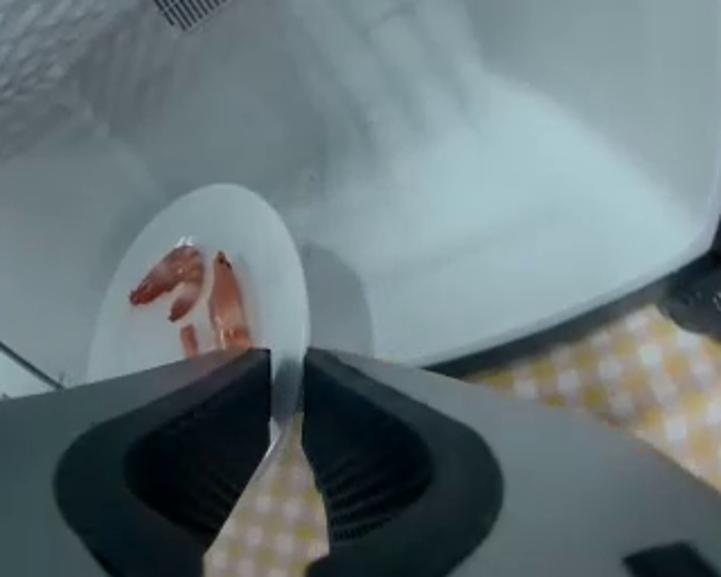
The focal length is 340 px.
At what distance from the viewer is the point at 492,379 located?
18.7cm

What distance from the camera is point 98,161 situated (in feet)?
0.81

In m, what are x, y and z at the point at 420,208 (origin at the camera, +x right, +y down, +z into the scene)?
(0.035, -0.044, 0.193)

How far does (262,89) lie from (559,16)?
0.22 m

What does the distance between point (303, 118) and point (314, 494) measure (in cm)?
27.4

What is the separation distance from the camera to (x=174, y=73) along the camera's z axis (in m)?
0.22

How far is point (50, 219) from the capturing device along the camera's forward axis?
0.647 feet

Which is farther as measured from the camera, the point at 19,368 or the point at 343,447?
the point at 19,368

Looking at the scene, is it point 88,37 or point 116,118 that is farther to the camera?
point 116,118

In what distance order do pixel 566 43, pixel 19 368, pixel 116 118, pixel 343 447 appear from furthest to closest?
pixel 116 118
pixel 19 368
pixel 566 43
pixel 343 447

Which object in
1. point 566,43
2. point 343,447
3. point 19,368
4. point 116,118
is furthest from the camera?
point 116,118

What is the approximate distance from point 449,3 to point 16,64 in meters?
0.32

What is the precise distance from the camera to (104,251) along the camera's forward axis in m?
0.25

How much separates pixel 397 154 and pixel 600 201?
0.14m

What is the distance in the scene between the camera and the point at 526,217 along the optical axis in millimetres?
158

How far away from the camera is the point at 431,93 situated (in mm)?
250

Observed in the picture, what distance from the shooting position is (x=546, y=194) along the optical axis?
0.517 ft

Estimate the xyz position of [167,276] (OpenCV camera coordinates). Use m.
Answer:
(-0.092, -0.002, 0.150)

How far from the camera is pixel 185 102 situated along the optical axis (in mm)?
241

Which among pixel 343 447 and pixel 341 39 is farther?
pixel 341 39

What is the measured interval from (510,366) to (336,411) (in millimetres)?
122

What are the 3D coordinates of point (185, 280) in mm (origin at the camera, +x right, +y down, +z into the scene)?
(-80, -1, 146)

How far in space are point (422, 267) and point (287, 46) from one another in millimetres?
200
